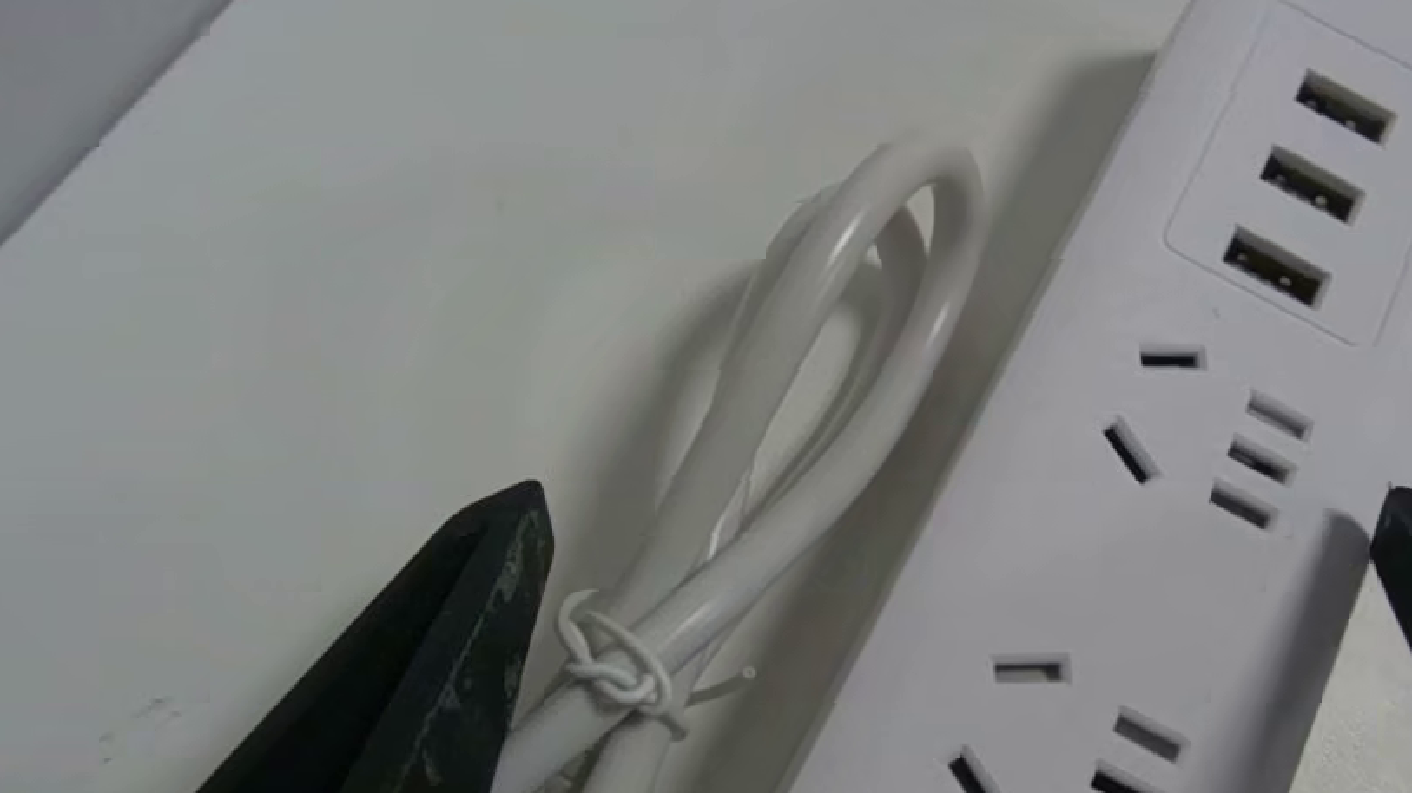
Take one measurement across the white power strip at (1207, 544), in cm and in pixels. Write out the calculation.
Physical size ~ 4.8 cm
Endpoints: (970, 428), (1349, 614)
Apparent size = sqrt((1349 - 970)**2 + (614 - 428)**2) = 422 px
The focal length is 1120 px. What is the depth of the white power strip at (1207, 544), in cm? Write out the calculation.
Distance from the camera = focal length * physical size / apparent size = 1120 * 4.8 / 422 = 12.7 cm
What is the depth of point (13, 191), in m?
0.15
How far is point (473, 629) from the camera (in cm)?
9.4
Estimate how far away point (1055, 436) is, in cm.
13.0
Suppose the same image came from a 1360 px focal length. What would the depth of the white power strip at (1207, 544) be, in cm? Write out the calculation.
Distance from the camera = focal length * physical size / apparent size = 1360 * 4.8 / 422 = 15.5 cm
